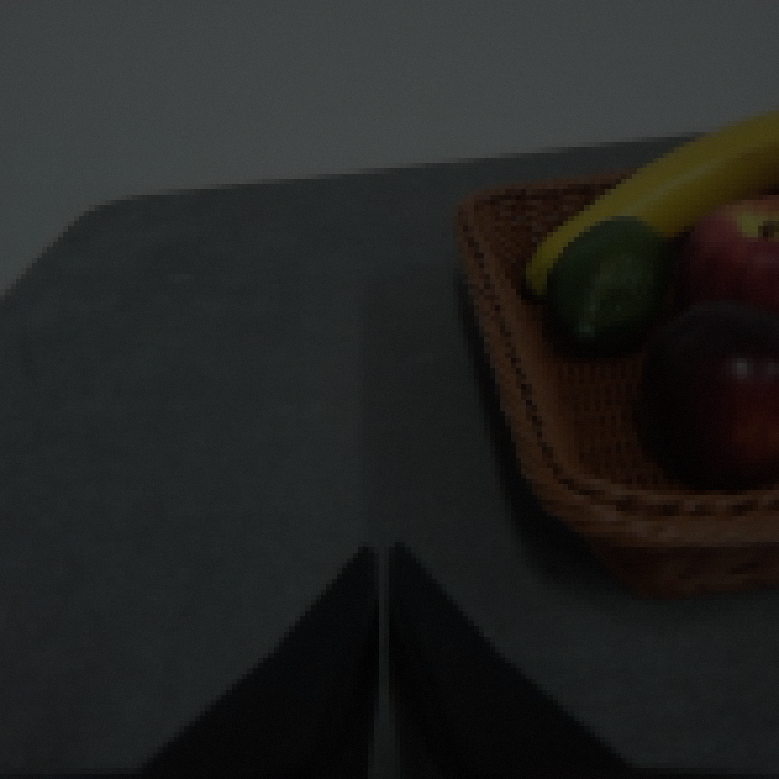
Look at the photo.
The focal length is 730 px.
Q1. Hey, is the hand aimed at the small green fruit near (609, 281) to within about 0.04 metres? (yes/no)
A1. no

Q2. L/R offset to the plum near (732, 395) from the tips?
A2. 0.118 metres right or so.

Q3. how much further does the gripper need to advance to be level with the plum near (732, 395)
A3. Close to 0.131 metres.

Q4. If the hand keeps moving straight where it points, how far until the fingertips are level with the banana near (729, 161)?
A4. It's 0.299 metres.

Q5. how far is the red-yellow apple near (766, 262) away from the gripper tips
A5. approx 0.255 metres

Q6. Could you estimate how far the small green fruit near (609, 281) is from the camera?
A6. I'd say 0.341 metres.

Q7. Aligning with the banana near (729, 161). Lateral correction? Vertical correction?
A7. Go 0.179 metres right and 0.048 metres up.

